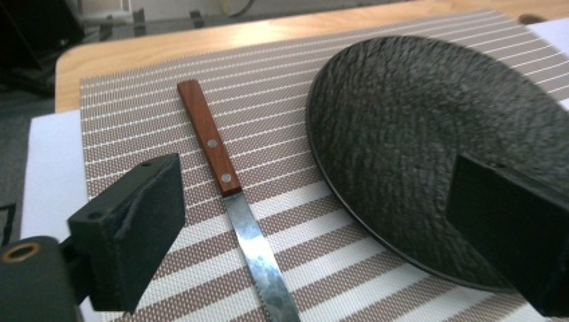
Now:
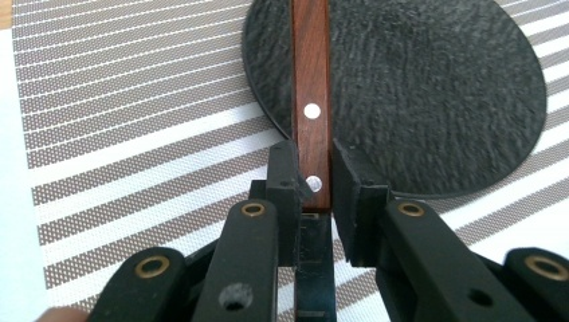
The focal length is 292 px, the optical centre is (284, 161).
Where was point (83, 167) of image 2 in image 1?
hidden
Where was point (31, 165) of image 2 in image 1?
hidden
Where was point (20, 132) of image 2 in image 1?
hidden
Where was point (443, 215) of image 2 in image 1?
[525, 306]
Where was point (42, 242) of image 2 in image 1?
out of view
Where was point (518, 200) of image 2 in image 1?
out of view
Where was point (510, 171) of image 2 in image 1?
out of view
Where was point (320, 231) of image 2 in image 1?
moved
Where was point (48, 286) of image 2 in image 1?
out of view
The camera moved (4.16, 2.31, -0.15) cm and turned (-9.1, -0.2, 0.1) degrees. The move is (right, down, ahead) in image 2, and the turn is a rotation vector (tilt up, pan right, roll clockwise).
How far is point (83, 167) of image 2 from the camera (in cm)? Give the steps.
In image 1: hidden, so can't triangulate
Estimated depth ≈ 16.9 cm
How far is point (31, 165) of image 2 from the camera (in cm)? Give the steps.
In image 1: hidden, so can't triangulate
Estimated depth ≈ 16.7 cm
